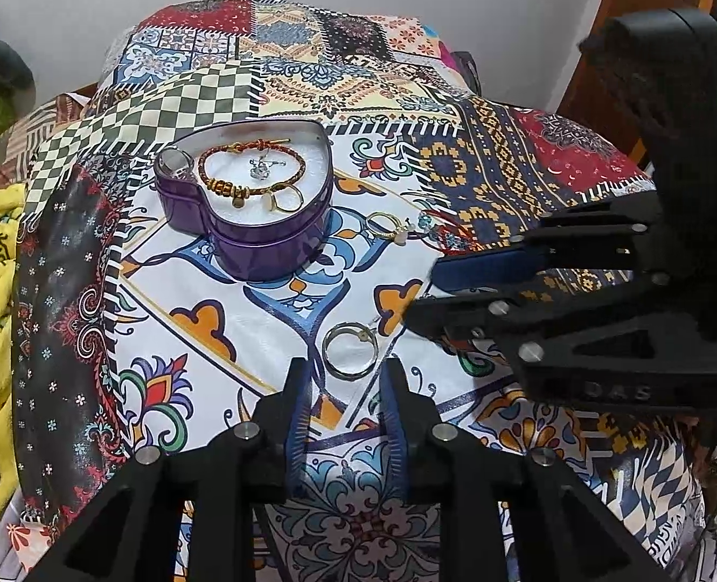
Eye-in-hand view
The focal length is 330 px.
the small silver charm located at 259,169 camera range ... 164 mm.
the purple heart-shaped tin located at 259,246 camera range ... 132 mm.
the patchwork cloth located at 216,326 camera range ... 130 mm.
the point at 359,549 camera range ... 89 mm.
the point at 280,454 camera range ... 73 mm.
